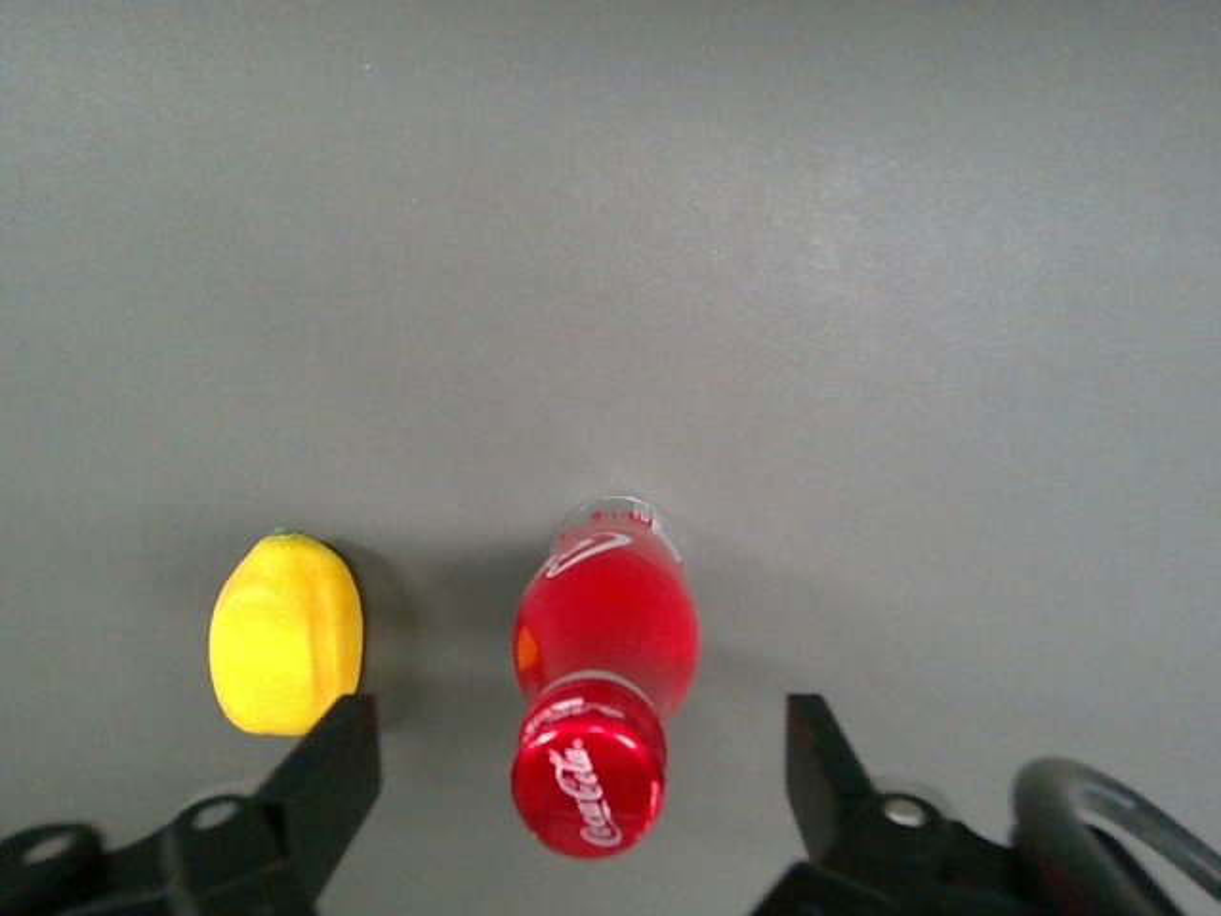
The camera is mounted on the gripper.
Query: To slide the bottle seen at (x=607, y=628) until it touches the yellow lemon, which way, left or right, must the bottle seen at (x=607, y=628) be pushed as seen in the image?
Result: Left
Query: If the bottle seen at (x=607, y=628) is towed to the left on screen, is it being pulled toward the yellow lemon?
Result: Yes
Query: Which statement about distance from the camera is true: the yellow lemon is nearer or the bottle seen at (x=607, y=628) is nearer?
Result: The bottle is nearer
